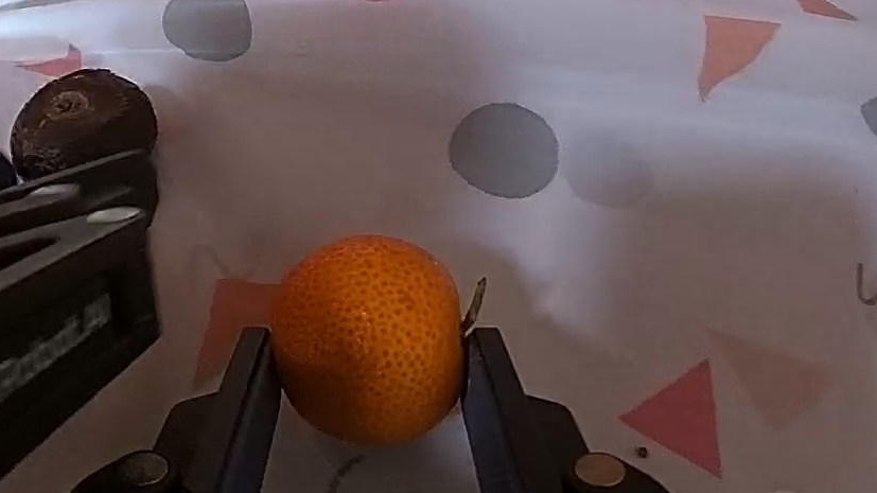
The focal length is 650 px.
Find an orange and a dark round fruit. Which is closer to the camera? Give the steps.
Orange: pixel (368, 313), depth ≈ 10.5 cm
Dark round fruit: pixel (85, 117), depth ≈ 16.7 cm
Compare the depths: 10.5 < 16.7
Closer to the camera: orange
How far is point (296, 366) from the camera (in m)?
0.108
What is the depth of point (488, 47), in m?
0.189
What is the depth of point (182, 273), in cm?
15.8
